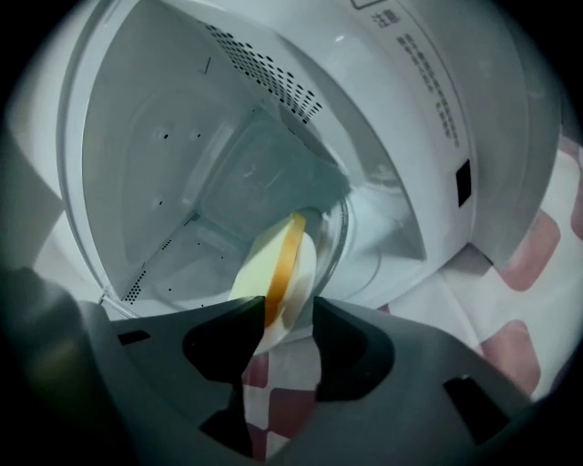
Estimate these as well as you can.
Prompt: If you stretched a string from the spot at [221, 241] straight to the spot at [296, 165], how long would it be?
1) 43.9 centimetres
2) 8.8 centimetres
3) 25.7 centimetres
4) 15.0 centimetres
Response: 3

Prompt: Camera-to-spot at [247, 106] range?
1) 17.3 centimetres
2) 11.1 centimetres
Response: 1

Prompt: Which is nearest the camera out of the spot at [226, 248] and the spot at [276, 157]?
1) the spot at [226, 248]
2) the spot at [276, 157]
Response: 2

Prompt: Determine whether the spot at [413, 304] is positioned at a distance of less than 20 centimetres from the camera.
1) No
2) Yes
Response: 2

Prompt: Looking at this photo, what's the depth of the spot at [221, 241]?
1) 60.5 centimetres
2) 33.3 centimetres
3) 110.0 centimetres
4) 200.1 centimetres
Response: 2

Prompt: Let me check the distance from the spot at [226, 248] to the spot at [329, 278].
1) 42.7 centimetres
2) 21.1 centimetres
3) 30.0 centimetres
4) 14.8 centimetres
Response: 3

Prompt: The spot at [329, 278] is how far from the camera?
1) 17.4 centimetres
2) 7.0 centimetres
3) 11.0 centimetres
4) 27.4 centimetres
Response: 3

